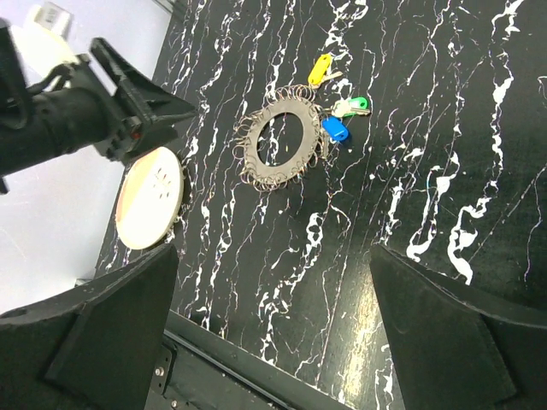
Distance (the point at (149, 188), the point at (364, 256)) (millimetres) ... 471
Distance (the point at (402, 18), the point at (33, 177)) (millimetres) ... 746
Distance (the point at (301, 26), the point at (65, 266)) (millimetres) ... 719
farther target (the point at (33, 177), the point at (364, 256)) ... point at (33, 177)
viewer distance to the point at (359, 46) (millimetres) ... 458
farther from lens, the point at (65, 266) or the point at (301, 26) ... point at (65, 266)
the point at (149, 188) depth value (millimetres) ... 676
